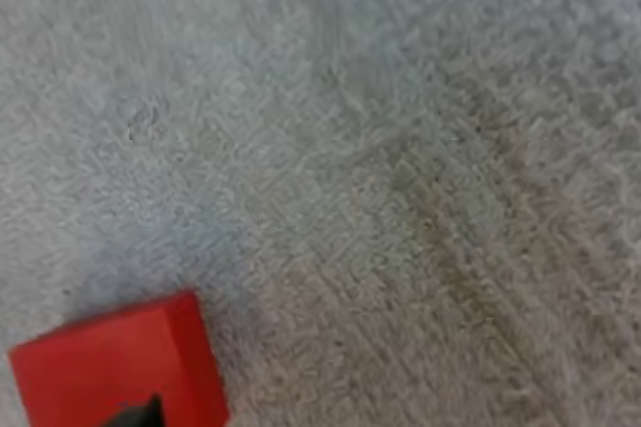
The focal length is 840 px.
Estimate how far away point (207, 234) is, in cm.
24.4
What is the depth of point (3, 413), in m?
0.243
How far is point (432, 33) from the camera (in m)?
0.244
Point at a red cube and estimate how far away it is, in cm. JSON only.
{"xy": [121, 380], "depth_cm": 20.4}
